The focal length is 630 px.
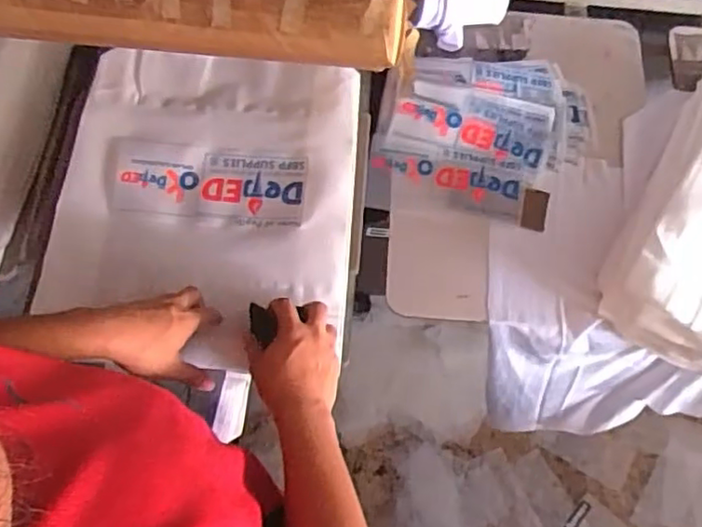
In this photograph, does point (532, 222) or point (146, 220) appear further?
point (532, 222)

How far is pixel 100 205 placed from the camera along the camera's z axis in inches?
30.02

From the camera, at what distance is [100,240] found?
74.8cm

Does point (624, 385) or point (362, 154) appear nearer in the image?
point (362, 154)

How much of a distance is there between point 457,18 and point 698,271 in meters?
0.53

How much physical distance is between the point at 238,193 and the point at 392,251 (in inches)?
9.24

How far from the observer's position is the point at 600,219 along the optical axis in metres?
0.90

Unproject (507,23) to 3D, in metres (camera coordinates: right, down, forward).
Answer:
(0.260, -0.397, 1.046)

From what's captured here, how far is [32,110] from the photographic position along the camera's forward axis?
0.98 meters

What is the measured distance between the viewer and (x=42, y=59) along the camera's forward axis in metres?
0.95

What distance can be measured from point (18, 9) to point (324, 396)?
40.0 centimetres

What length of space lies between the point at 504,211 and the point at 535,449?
84.2 cm

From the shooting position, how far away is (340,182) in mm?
763

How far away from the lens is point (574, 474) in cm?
151.3

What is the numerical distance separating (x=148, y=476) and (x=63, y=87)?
0.84 metres

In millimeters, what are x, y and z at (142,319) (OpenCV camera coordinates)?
(-194, 52, 588)

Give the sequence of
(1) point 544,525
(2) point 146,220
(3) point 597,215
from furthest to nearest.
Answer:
(1) point 544,525, (3) point 597,215, (2) point 146,220

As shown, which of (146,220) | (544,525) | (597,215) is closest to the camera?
(146,220)

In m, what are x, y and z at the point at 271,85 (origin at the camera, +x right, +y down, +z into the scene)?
(-0.105, -0.235, 0.834)

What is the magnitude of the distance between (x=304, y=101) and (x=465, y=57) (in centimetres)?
33.2

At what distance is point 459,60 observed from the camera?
996 mm

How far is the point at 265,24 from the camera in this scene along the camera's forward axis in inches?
15.33

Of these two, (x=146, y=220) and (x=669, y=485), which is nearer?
(x=146, y=220)
